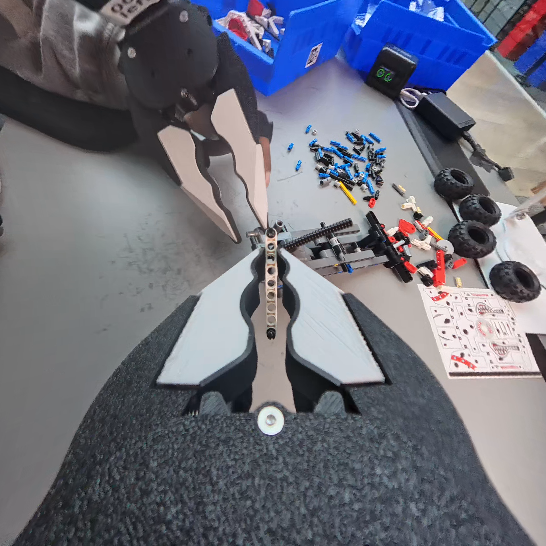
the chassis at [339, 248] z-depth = 21.5 centimetres
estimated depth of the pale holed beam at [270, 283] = 14.7 centimetres
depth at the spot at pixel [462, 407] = 22.9 centimetres
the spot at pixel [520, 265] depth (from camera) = 30.0 centimetres
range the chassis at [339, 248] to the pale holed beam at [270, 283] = 9.8 centimetres
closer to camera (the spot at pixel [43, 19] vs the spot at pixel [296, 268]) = the spot at pixel [296, 268]
